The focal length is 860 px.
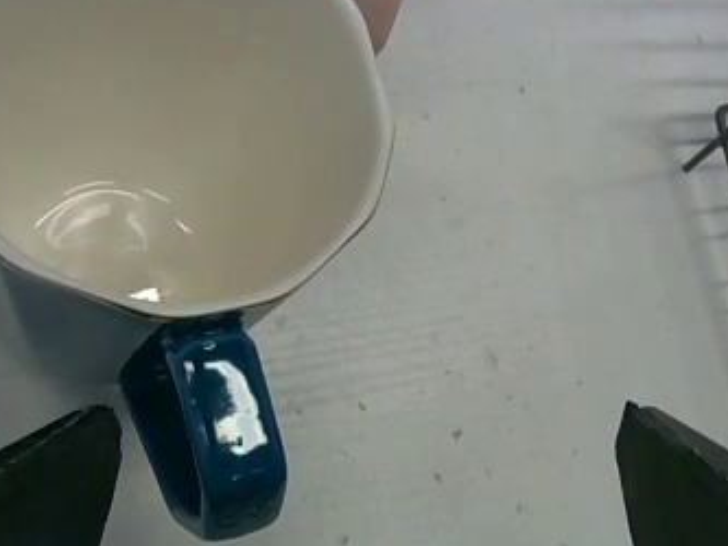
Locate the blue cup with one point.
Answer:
(143, 127)

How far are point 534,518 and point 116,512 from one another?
0.424 ft

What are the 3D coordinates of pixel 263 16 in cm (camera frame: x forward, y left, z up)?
(17.2, 2.0, 5.0)

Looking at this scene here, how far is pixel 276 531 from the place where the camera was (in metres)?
0.240

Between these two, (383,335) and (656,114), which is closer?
(383,335)

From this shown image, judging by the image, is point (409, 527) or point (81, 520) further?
point (409, 527)

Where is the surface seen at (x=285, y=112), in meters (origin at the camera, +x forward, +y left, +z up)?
(0.180, 0.016, 0.033)

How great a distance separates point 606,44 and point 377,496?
0.207 meters

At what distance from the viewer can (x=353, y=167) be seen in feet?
0.530

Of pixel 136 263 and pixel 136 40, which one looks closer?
pixel 136 40

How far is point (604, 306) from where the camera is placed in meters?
0.305

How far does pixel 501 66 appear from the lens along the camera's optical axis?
1.055 feet

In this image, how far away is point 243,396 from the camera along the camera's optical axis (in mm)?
144

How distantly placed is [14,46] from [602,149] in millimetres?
226

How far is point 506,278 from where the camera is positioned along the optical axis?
29.3 cm

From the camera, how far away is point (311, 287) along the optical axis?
0.876 ft

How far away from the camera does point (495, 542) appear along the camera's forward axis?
26.2 centimetres

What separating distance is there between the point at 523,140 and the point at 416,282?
75mm
